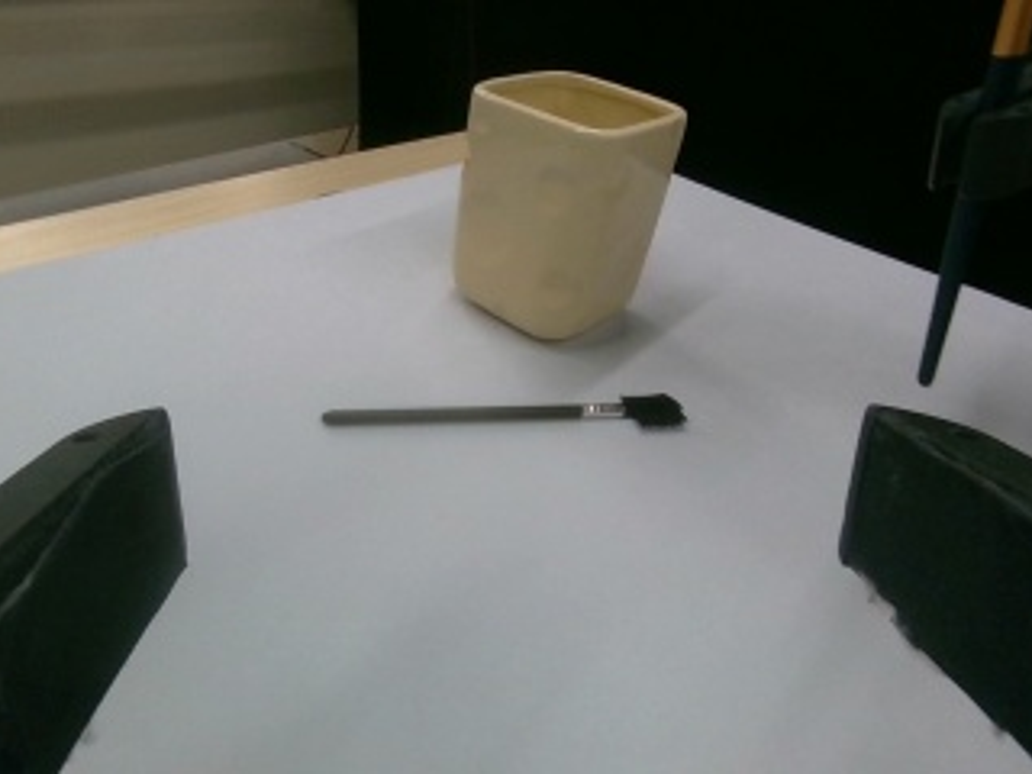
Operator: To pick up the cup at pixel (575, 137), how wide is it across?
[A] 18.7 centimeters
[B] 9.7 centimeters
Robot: B
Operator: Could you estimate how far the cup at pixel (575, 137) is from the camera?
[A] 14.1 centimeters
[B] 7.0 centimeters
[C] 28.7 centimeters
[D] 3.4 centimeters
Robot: C
